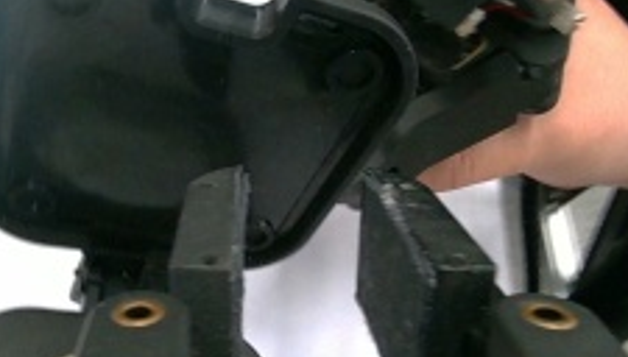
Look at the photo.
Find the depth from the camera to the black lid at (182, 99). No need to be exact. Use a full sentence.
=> The depth at the black lid at (182, 99) is 11 cm.
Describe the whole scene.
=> Two dark gripper fingers reach up from the bottom of the view, over a white surface. A large, shiny black plastic piece with rounded corners fills much of the upper left. On the right, a person's hand is next to some dark equipment.
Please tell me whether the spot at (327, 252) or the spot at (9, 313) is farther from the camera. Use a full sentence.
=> Of the spot at (327, 252) and the spot at (9, 313), the one with the larger depth is the spot at (327, 252).
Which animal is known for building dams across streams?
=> Beavers are known for building dams across streams.
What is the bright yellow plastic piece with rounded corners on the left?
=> It's black, not yellow; it looks like a lid or cover.
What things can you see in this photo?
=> A large black plastic piece with rounded corners, a hand, two dark gripper fingers, and a white surface.
